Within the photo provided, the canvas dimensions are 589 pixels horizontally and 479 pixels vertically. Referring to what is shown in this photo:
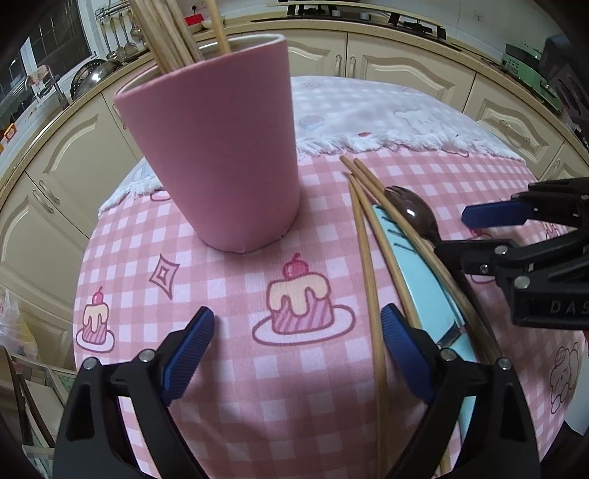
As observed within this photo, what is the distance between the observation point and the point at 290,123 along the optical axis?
97 mm

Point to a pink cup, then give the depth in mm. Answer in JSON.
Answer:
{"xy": [218, 147], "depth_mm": 76}

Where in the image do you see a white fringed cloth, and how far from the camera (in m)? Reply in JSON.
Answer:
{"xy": [387, 113], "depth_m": 0.218}

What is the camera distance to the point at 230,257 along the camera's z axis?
0.138 m

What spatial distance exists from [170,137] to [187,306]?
0.097m

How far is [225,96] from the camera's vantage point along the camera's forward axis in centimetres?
6.0

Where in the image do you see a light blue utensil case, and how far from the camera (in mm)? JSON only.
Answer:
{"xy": [431, 294], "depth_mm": 114}

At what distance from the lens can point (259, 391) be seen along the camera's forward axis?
0.325ft

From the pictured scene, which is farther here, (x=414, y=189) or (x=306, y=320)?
(x=414, y=189)

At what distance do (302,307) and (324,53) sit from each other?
2.609ft

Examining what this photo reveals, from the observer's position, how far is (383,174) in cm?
16.8

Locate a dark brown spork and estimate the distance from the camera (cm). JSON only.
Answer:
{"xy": [417, 216], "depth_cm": 13.3}

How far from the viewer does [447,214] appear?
0.485ft

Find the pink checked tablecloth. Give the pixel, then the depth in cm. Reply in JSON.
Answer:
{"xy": [228, 397], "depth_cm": 9.7}

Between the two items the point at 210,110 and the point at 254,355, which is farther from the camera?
the point at 254,355

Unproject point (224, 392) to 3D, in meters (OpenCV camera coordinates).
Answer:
(-0.039, 0.078, 0.098)

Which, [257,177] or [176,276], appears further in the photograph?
[176,276]

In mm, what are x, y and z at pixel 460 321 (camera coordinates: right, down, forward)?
(98, 44, 104)

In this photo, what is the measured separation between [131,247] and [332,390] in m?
0.172

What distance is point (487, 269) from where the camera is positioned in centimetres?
8.5

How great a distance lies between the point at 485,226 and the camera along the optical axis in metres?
0.127
